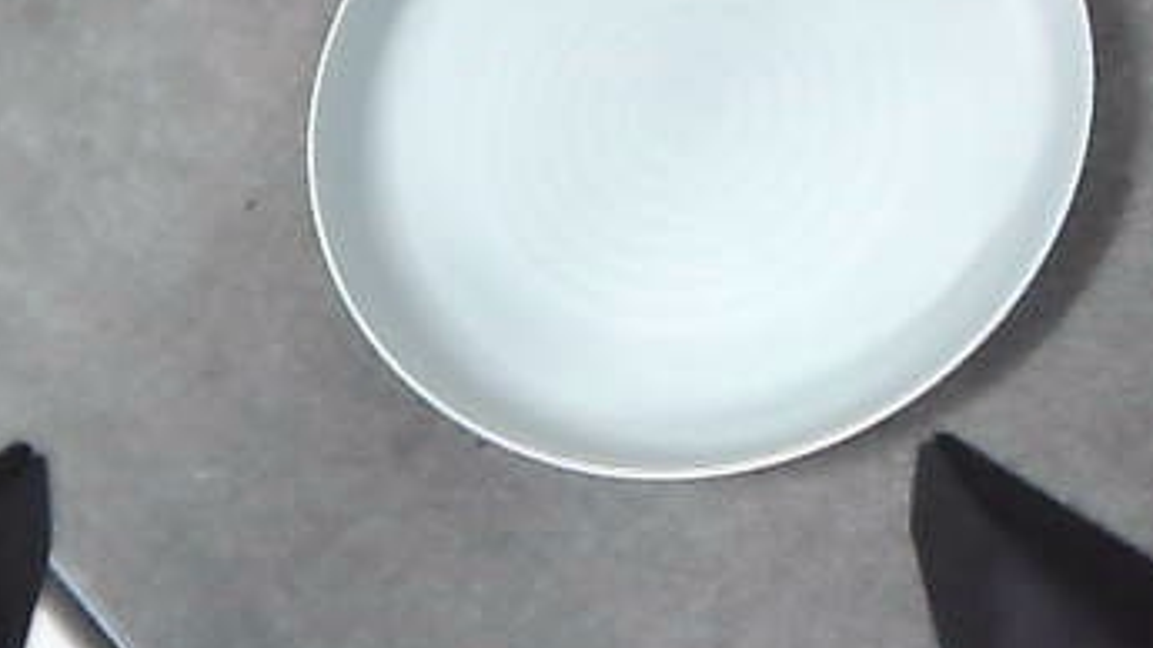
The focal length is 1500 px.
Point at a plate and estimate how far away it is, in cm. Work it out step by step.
Location: (703, 88)
Opposite edges: (312, 115), (1087, 115)
Apparent size = 1087 - 312 = 775 px
Actual size: about 18.3 cm
Distance from the camera = focal length * actual size / apparent size = 1500 * 18.3 / 775 = 35.4 cm
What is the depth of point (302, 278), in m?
0.388
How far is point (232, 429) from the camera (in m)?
0.378
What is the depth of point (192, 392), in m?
0.386
